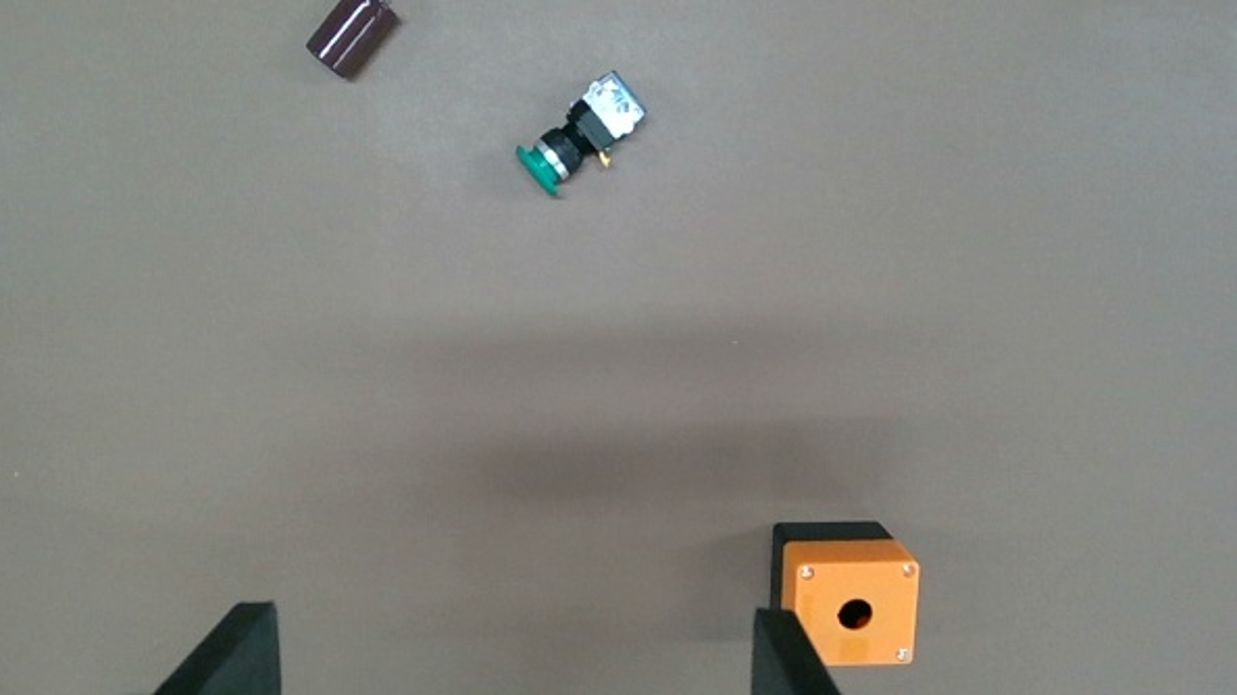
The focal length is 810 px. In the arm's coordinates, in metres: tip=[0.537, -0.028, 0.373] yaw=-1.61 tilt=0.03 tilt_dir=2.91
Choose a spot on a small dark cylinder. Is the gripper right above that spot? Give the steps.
Small dark cylinder: at (352, 28)
Spot straight below the gripper: (557, 338)
Error right in the image ≈ -0.119 m
Error up in the image ≈ 0.193 m
Image right, in the arm's axes = (cos(yaw), sin(yaw)) = (cos(-1.61), sin(-1.61)) = (-0.039, -0.999)
Image up, in the arm's axes = (-sin(yaw), cos(yaw)) = (0.999, -0.039)
Move = error right × image right + error up × image up = -0.119 × (-0.039, -0.999) + 0.193 × (0.999, -0.039) = (0.197, 0.111) m
New position = tip + move = (0.537, -0.028) + (0.197, 0.111) = (0.734, 0.083) m
Distance to move = √(0.197² + 0.111²) = 0.226 m
Lined up (within 0.02 m)? 0.226 ≥ 0.02, so no
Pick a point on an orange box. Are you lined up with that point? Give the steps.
Orange box: at (850, 598)
Spot straight below the gripper: (557, 338)
Error right in the image ≈ 0.183 m
Error up in the image ≈ -0.158 m
Image right, in the arm's axes = (cos(yaw), sin(yaw)) = (cos(-1.61), sin(-1.61)) = (-0.039, -0.999)
Image up, in the arm's axes = (-sin(yaw), cos(yaw)) = (0.999, -0.039)
Move = error right × image right + error up × image up = 0.183 × (-0.039, -0.999) + (-0.158) × (0.999, -0.039) = (-0.165, -0.177) m
New position = tip + move = (0.537, -0.028) + (-0.165, -0.177) = (0.372, -0.205) m
Distance to move = √((-0.165)² + (-0.177)²) = 0.242 m
Lined up (within 0.02 m)? 0.242 ≥ 0.02, so no
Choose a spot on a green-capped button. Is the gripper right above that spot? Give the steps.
Green-capped button: at (584, 134)
Spot straight below the gripper: (557, 338)
Error right in the image ≈ 0.019 m
Error up in the image ≈ 0.130 m
Image right, in the arm's axes = (cos(yaw), sin(yaw)) = (cos(-1.61), sin(-1.61)) = (-0.039, -0.999)
Image up, in the arm's axes = (-sin(yaw), cos(yaw)) = (0.999, -0.039)
Move = error right × image right + error up × image up = 0.019 × (-0.039, -0.999) + 0.130 × (0.999, -0.039) = (0.129, -0.024) m
New position = tip + move = (0.537, -0.028) + (0.129, -0.024) = (0.666, -0.052) m
Distance to move = √(0.129² + (-0.024)²) = 0.131 m
Lined up (within 0.02 m)? 0.131 ≥ 0.02, so no
